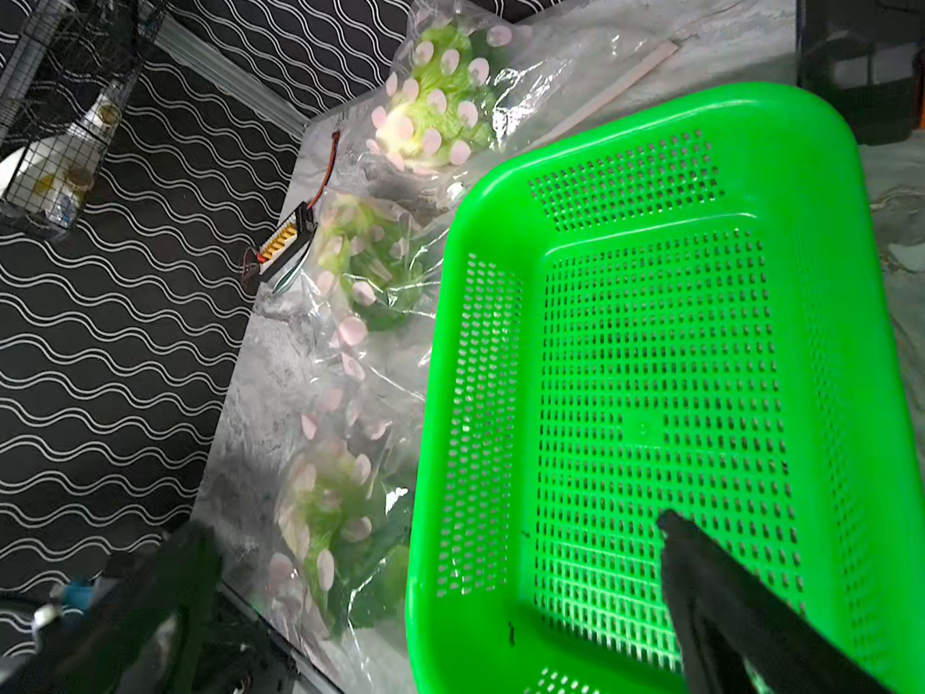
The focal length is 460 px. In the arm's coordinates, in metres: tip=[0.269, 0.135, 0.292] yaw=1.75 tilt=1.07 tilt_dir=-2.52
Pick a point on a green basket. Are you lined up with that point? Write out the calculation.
Green basket: pixel (668, 363)
Going straight down, the gripper lands at: (712, 540)
Gap right in the picture: about -0.005 m
Gap up in the picture: about 0.111 m
Picture right, in the arm's axes = (cos(yaw), sin(yaw)) = (cos(1.75), sin(1.75)) = (-0.178, 0.984)
Picture up, in the arm's axes = (-sin(yaw), cos(yaw)) = (-0.984, -0.178)
Move = gap right * picture right + gap up * picture up = -0.005 * (-0.178, 0.984) + 0.111 * (-0.984, -0.178) = (-0.108, -0.025) m
Target = tip + move = (0.269, 0.135) + (-0.108, -0.025) = (0.161, 0.110) m
Length of the move = sqrt((-0.108)^2 + (-0.025)^2) = 0.111 m
Lined up (within 0.02 m)? 0.111 >= 0.02, so no
